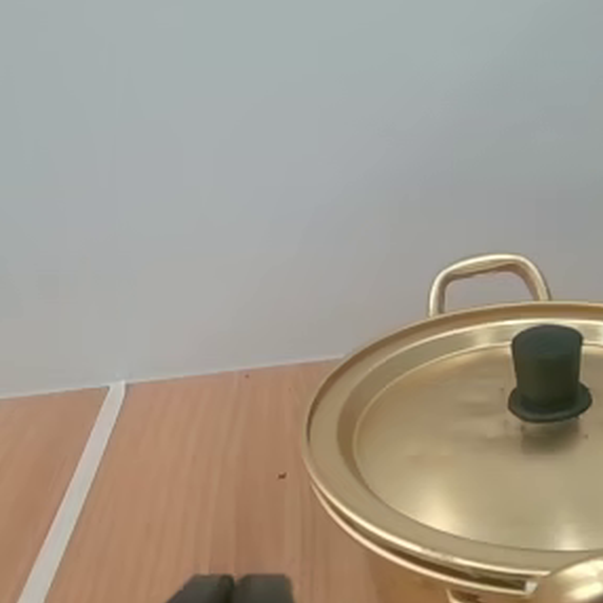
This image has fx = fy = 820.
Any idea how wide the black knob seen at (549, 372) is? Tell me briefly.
Around 0.021 meters across.
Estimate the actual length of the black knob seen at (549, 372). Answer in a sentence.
I'd put the black knob seen at (549, 372) at 0.032 meters.
